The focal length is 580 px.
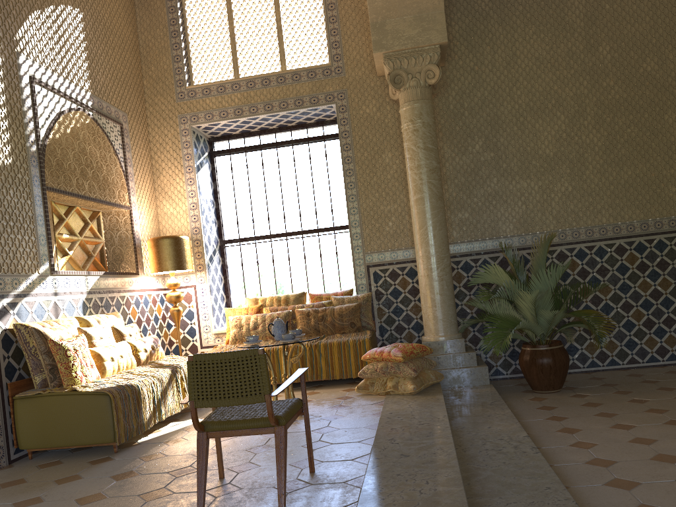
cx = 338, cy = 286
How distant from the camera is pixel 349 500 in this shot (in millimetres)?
4374

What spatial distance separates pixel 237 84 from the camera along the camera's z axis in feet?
36.2

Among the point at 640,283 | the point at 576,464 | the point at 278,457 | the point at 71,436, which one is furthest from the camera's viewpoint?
the point at 640,283

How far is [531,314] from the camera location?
28.7 ft

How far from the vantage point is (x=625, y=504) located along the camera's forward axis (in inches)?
184

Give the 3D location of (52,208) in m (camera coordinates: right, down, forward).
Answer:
(-4.10, -1.12, 8.39)

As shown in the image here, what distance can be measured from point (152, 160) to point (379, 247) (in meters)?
4.71

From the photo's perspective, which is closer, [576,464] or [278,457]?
[278,457]

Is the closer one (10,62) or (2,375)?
(2,375)

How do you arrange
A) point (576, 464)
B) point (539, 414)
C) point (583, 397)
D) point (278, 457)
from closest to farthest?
point (278, 457), point (576, 464), point (539, 414), point (583, 397)

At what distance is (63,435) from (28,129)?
13.1 feet

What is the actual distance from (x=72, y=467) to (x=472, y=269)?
23.4 ft

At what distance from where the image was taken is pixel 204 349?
1119 centimetres

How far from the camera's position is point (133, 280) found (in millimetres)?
10045

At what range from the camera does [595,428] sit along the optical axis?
22.4ft

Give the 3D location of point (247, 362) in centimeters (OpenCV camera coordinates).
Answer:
(-69, 58, 445)

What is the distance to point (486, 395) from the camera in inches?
333

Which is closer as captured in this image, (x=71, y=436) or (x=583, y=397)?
(x=71, y=436)

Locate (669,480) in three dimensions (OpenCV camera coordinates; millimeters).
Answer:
(2864, 1676, 5046)

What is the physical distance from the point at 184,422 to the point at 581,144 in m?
8.02

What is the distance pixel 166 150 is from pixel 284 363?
561 centimetres

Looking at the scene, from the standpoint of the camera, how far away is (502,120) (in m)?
10.4

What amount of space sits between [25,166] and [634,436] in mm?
8002
